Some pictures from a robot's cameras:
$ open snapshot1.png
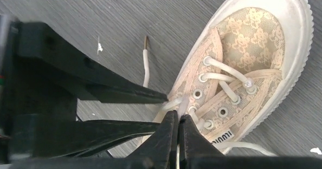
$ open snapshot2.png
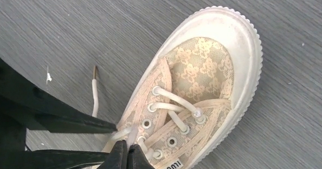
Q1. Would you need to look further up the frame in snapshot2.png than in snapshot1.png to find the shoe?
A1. no

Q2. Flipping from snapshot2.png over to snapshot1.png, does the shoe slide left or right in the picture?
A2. right

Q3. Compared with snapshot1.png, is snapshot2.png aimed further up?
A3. yes

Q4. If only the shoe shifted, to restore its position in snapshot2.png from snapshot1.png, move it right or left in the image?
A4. left

